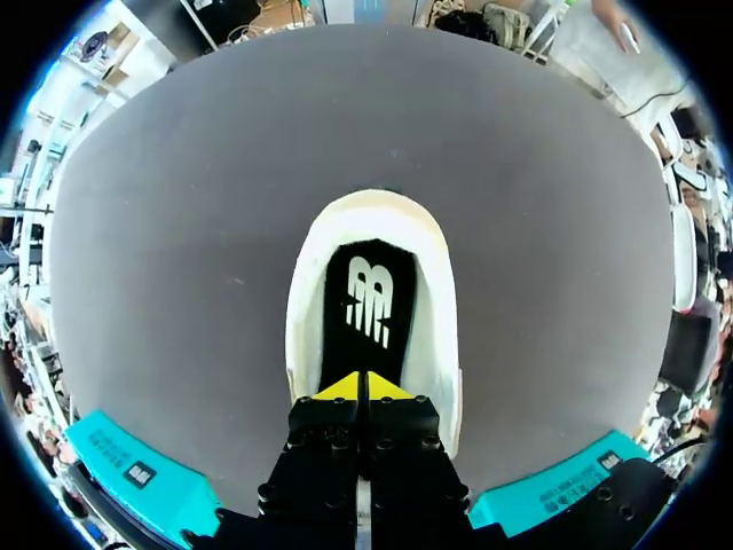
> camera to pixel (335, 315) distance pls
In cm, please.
14.5 centimetres
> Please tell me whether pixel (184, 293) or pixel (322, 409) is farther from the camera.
pixel (184, 293)
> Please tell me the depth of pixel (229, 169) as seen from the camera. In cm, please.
19.2 centimetres
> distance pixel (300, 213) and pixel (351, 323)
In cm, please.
10.6 centimetres
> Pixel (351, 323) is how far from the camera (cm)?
14.6 centimetres
